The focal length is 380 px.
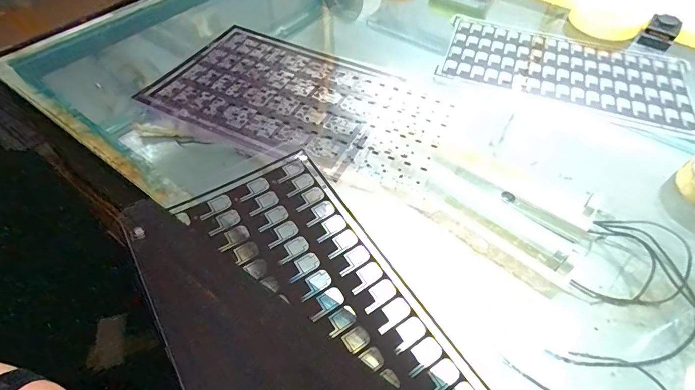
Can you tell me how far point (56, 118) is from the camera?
1.281ft

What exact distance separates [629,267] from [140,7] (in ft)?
2.48

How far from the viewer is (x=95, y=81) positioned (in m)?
0.55

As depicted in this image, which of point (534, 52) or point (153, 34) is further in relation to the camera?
point (153, 34)

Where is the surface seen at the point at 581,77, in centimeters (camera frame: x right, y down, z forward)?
(28.9, -14.6, 46.4)

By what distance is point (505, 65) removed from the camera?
0.48 meters

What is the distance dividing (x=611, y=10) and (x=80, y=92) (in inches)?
31.09

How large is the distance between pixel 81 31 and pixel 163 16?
116mm

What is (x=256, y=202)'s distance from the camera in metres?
0.32

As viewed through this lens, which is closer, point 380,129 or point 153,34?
point 380,129

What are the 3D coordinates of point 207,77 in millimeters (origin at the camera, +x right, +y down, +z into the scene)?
(-164, -137, 439)

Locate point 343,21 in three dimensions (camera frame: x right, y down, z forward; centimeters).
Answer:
(-1.1, -42.7, 92.3)

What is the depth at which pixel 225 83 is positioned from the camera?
16.96 inches

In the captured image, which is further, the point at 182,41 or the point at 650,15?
the point at 182,41

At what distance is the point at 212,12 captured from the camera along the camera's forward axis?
65.3 cm

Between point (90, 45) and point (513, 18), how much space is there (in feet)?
2.12

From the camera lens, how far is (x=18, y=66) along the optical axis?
45.7 cm

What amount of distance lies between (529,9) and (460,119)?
1.201 ft

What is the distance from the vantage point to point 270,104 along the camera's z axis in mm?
413

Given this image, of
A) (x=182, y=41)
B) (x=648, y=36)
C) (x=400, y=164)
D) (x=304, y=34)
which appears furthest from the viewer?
(x=304, y=34)

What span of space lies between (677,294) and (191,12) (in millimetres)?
793

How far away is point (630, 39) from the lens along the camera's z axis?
1.787 feet

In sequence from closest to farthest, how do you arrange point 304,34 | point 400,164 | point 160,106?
point 400,164
point 160,106
point 304,34
